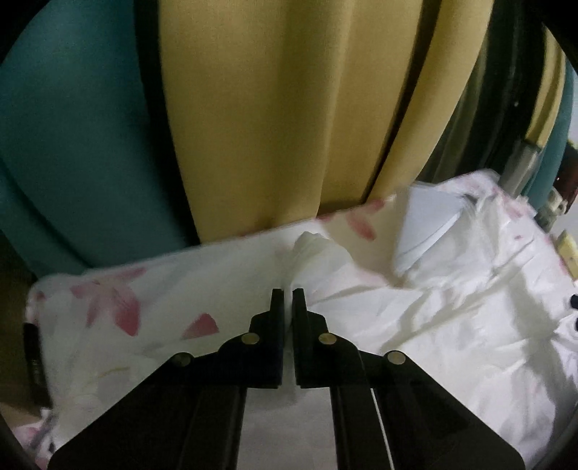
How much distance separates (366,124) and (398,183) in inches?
4.45

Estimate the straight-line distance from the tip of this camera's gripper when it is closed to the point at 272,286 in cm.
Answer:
5.0

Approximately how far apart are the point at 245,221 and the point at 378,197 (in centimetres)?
17.3

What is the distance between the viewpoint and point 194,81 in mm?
86

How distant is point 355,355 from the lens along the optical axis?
0.225 ft

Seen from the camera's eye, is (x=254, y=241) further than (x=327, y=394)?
Yes

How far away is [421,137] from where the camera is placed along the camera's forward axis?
19.6 centimetres

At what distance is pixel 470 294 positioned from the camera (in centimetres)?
14.6

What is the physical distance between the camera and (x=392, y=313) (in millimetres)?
159

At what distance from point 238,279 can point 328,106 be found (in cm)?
14.5

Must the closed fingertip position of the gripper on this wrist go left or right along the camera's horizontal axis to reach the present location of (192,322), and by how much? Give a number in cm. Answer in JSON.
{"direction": "left", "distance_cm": 7.2}

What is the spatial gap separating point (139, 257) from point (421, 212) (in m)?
0.235

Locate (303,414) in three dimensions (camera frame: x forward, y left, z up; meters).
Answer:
(0.110, -0.010, -0.116)

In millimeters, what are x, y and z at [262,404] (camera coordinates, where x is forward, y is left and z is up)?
(114, 16, -109)

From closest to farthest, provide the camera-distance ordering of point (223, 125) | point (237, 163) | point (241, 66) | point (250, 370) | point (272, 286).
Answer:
point (250, 370), point (241, 66), point (223, 125), point (237, 163), point (272, 286)

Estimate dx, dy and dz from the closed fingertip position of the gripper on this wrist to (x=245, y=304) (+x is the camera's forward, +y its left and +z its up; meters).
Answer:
(0.035, 0.032, -0.019)

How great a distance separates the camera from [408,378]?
0.055 metres

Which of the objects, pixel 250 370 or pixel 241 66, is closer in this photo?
pixel 250 370

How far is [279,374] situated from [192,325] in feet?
0.356

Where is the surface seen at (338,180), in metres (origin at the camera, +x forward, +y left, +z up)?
(0.215, -0.051, 0.055)

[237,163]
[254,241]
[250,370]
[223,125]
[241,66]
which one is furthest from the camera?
[254,241]

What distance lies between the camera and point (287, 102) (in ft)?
0.369

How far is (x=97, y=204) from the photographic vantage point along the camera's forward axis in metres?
0.112

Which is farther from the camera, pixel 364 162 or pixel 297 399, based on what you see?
pixel 364 162

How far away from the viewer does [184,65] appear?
0.077 metres

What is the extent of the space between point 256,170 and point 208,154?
37 millimetres

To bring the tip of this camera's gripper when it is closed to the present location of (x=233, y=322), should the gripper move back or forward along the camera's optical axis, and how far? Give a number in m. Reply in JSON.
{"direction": "forward", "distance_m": 0.024}
